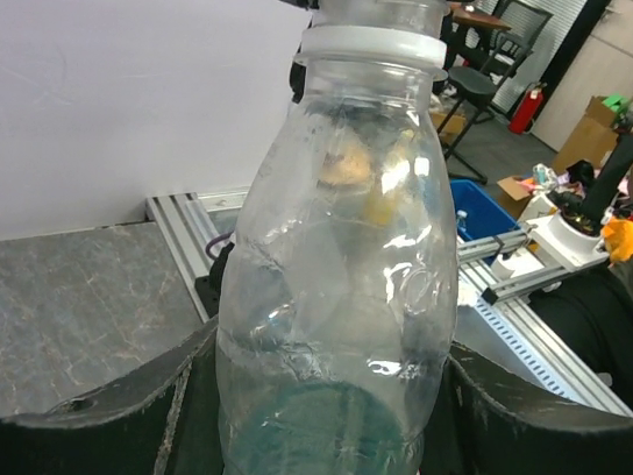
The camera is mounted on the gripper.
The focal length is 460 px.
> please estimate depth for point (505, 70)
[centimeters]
Approximately 311.9 cm.
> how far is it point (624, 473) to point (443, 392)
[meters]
Approximately 0.051 m.
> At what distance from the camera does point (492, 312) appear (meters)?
Approximately 0.823 m.
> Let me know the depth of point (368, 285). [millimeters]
Approximately 85 mm.
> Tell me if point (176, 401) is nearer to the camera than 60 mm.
No.
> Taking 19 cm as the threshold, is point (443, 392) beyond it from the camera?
No.
